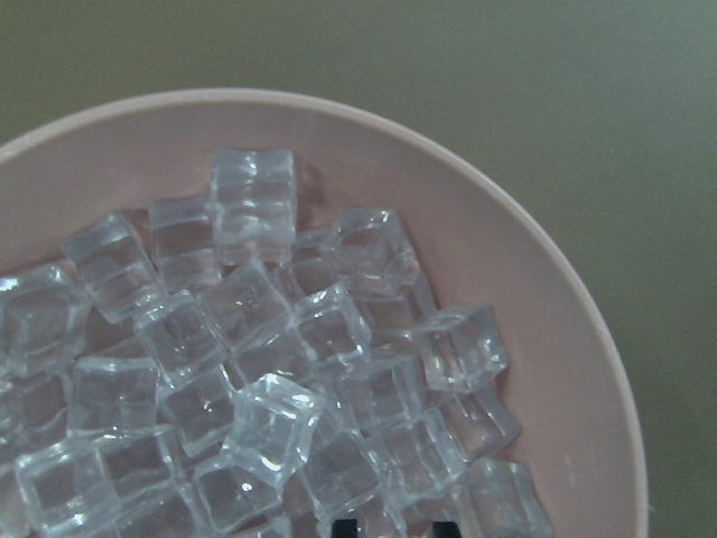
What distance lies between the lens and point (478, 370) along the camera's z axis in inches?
6.40

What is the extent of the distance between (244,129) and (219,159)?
1.3 centimetres

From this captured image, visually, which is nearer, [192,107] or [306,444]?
[192,107]

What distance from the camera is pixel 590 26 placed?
25.5 cm

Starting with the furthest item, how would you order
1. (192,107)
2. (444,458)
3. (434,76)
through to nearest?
(434,76), (444,458), (192,107)

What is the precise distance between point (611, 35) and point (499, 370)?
19.2cm

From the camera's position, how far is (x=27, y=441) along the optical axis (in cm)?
14.4

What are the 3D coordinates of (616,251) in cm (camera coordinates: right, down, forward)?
(12.1, -1.0, 24.5)

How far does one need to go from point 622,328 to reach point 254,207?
0.604ft

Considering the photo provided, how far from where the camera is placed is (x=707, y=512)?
0.784ft

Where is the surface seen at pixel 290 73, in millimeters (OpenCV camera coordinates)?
(-30, -87, 228)

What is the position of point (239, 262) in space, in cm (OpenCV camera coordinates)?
(-3.7, -0.3, 16.1)

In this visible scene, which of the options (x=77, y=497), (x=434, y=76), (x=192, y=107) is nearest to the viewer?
(x=192, y=107)

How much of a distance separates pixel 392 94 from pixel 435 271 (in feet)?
0.334

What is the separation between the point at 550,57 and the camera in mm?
250

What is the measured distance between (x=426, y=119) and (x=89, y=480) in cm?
18.9

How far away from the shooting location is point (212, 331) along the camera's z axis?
15.9 cm

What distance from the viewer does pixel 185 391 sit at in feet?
0.515

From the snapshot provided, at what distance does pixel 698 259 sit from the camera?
0.827ft

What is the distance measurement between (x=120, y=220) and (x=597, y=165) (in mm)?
210

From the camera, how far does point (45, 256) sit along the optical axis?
147mm

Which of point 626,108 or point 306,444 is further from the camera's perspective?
point 626,108
